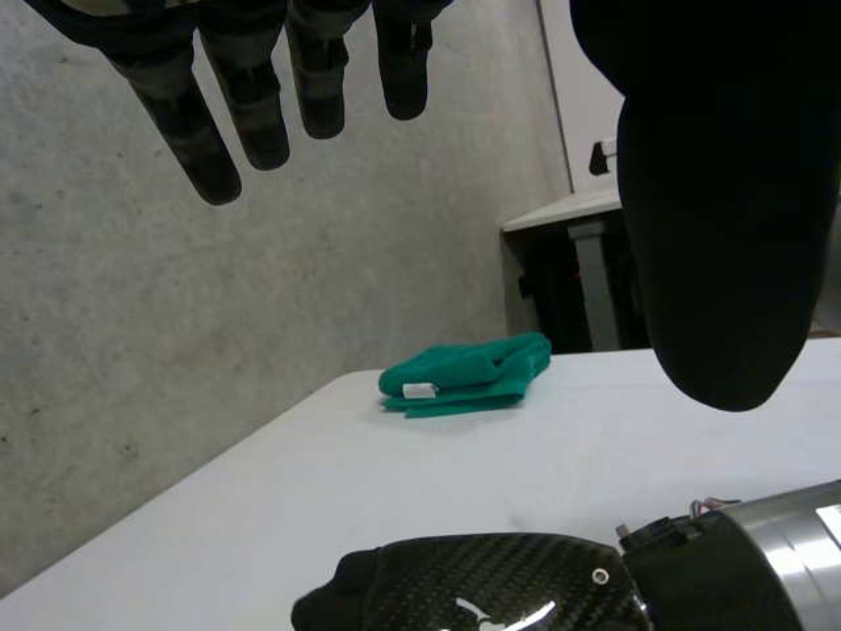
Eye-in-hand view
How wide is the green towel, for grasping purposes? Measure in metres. 0.089
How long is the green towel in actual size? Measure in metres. 0.244
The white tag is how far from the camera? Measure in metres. 0.711
